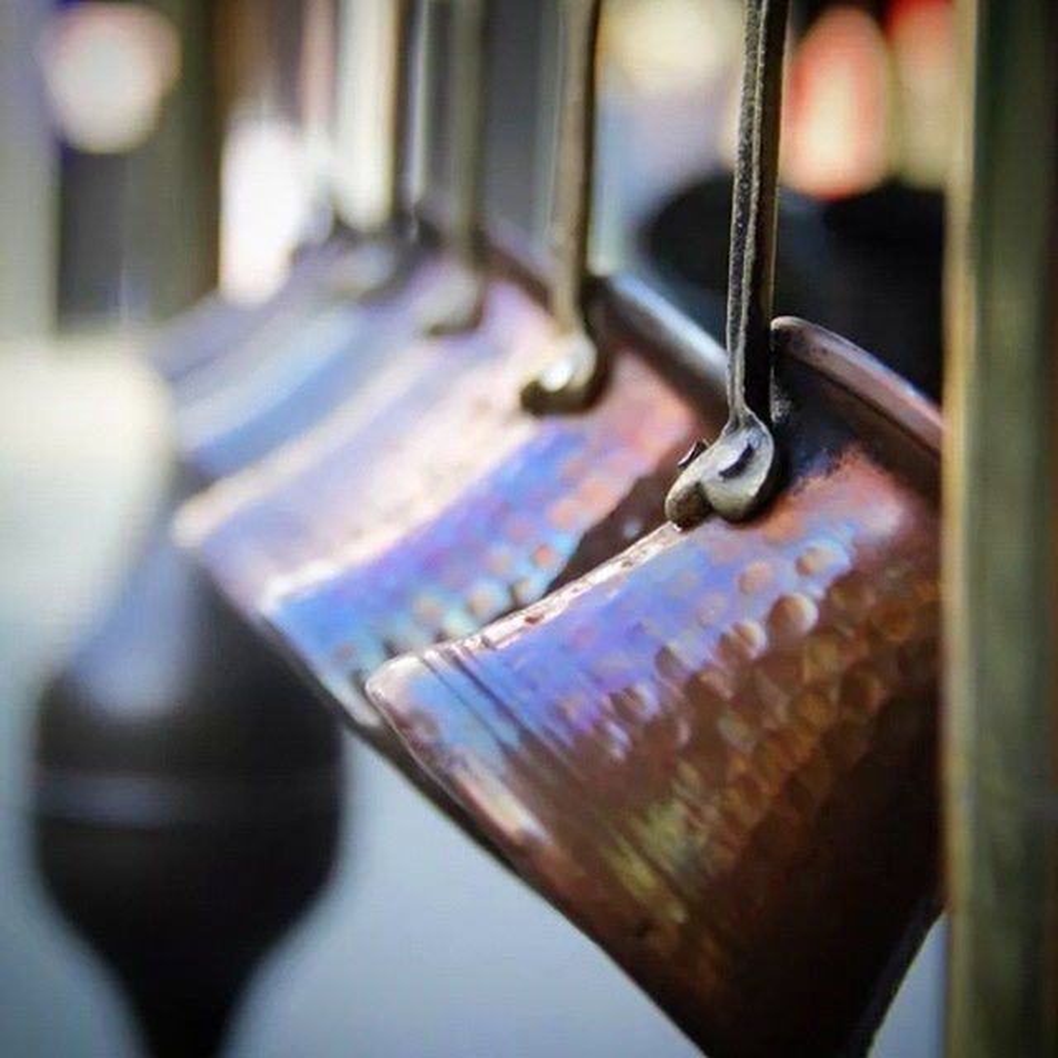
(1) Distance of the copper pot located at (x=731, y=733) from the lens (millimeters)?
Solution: Approx. 313 mm
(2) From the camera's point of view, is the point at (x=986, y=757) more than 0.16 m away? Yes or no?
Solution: Yes
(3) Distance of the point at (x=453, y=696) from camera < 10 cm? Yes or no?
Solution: No
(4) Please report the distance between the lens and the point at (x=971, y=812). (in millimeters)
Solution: Approx. 279 mm
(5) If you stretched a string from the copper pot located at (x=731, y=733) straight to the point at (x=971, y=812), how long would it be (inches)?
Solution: Approx. 1.6 in
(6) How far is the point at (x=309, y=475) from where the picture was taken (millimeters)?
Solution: Approx. 422 mm
